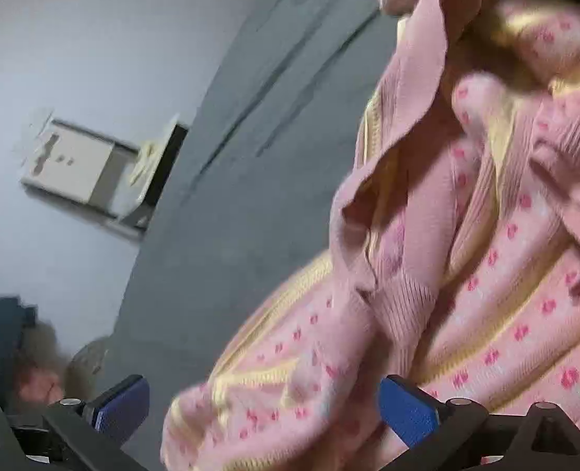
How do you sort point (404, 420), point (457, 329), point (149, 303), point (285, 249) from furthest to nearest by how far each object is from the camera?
point (149, 303) > point (285, 249) > point (457, 329) > point (404, 420)

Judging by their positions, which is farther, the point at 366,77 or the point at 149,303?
the point at 149,303

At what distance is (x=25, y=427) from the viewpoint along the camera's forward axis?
69 mm

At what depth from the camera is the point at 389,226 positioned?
192 millimetres

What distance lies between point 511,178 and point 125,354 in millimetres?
656

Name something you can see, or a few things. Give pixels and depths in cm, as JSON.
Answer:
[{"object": "grey bed sheet", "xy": [222, 215], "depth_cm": 51.5}]

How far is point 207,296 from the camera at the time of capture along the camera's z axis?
1.490ft

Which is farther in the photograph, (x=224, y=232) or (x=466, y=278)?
(x=224, y=232)

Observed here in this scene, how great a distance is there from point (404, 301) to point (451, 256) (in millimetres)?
32

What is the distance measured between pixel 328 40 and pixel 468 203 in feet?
1.323

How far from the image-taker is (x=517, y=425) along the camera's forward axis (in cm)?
7.6

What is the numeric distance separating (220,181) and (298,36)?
0.281m

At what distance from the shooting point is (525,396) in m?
0.120

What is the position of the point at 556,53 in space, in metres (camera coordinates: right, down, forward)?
(0.148, -0.106, 0.159)

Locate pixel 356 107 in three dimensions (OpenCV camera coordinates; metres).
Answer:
(0.066, -0.128, 0.367)

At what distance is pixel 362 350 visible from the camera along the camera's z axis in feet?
0.545

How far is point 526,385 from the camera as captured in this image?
0.396ft

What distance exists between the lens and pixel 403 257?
0.179 metres
